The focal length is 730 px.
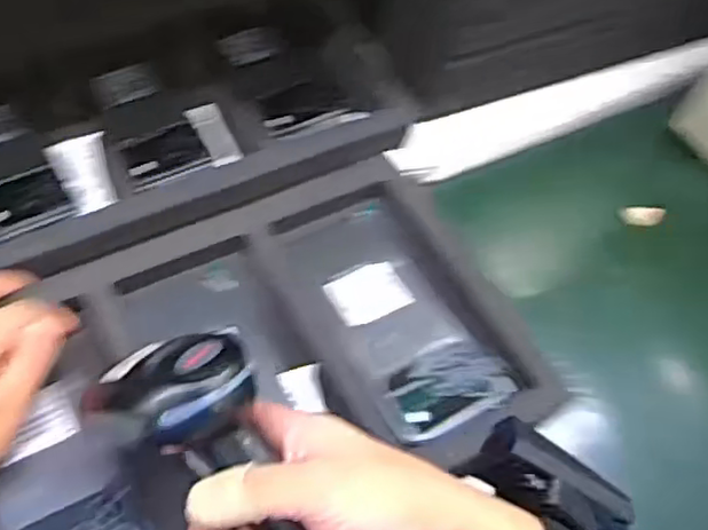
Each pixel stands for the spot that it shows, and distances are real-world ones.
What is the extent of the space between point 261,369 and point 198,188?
0.512 ft

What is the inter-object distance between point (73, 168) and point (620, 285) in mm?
463

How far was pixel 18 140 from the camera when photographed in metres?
0.526

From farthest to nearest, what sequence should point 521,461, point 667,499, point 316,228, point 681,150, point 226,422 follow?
point 681,150
point 667,499
point 316,228
point 521,461
point 226,422

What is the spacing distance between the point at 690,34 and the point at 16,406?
1.781 feet

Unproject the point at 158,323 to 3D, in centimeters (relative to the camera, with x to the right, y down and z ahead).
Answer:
(-12.6, 3.7, 45.7)

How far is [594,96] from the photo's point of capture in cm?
68.2

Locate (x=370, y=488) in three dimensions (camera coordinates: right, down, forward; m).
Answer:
(0.006, 0.094, 0.310)

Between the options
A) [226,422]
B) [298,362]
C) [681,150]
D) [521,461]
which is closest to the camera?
[226,422]

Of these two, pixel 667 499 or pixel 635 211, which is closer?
pixel 667 499

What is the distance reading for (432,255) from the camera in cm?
52.6

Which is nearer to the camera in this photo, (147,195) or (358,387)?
(358,387)

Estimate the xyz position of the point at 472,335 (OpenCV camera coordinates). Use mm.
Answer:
(75, 48, 506)

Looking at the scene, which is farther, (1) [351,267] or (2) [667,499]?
(2) [667,499]

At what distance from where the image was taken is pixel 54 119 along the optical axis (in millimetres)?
545

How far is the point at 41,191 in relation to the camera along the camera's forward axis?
50.6 centimetres

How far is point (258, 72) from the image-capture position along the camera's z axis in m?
0.619

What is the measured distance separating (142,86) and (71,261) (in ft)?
0.621

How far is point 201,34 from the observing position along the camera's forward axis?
630mm

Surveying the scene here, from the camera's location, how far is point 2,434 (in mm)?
367

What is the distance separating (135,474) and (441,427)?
0.188 metres

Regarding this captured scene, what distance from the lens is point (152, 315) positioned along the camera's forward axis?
0.457 metres

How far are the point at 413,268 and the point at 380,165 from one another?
0.088 meters
